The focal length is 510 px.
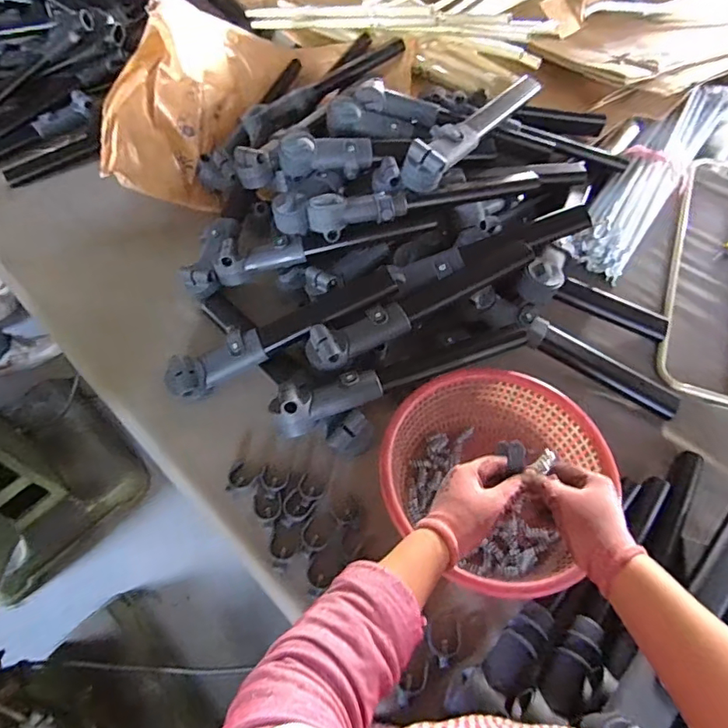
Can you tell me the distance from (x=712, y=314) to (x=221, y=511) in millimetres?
911

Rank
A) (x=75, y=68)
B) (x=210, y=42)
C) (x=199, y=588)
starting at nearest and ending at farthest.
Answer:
(x=210, y=42) → (x=75, y=68) → (x=199, y=588)

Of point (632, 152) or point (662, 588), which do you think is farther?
point (632, 152)

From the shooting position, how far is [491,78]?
1.080m

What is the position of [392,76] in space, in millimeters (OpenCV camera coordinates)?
(62, -640, 1119)

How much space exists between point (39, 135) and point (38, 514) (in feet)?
3.069

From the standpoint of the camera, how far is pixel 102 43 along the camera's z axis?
1.208m

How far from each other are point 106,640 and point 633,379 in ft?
4.166

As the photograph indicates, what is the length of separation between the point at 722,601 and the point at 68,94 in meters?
1.600

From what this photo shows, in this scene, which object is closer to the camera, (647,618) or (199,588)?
(647,618)

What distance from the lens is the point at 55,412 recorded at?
149.4 cm

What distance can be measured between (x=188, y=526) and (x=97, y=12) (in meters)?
1.381

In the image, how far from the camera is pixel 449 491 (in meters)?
0.535

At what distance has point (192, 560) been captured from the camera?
4.792 feet

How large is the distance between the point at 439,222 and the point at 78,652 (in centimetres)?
122.7

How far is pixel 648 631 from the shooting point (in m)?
0.426

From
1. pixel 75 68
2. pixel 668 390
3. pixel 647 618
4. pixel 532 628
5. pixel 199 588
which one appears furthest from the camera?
pixel 199 588

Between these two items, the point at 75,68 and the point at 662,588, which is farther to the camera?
the point at 75,68

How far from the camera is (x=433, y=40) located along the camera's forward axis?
3.727ft

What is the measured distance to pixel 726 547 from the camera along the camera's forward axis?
2.192 feet

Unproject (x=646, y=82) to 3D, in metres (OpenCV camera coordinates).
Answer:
(0.607, -0.606, 1.091)

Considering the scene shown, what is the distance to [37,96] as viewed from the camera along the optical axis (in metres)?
1.196

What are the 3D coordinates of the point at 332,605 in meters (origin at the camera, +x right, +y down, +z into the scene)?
(-0.027, 0.201, 0.423)
